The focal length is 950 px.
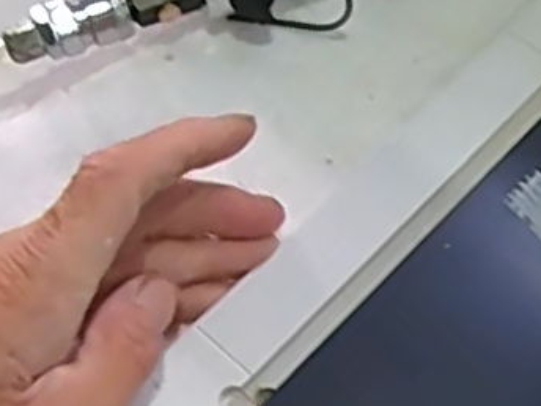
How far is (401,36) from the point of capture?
1.298 ft

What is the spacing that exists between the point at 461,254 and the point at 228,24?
0.479 feet

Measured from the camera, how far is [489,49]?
1.255 feet

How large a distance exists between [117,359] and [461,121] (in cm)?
16.4

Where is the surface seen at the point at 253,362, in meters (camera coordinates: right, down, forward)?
(-0.005, 0.052, 0.317)

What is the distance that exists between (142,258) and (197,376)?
0.138 feet

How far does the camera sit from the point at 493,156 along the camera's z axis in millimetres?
354

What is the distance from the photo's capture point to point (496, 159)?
354 millimetres

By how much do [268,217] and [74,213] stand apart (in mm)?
78

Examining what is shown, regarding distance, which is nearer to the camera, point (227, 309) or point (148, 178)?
point (148, 178)

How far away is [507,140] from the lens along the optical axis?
1.174 ft

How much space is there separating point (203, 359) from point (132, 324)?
37 mm

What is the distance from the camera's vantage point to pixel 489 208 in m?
0.34

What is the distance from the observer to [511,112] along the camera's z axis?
1.194 ft

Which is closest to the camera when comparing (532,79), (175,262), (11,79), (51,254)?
(51,254)

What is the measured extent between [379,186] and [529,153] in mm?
59

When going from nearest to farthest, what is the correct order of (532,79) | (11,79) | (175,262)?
(175,262) < (532,79) < (11,79)

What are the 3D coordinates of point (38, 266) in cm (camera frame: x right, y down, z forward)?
(-6.3, 1.7, 26.9)

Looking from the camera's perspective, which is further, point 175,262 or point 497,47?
point 497,47

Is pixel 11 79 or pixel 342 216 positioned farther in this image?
pixel 11 79

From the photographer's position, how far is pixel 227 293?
32.9cm

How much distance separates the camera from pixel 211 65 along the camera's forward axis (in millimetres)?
398

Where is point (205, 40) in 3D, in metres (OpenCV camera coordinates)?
(-0.027, -0.069, 0.403)
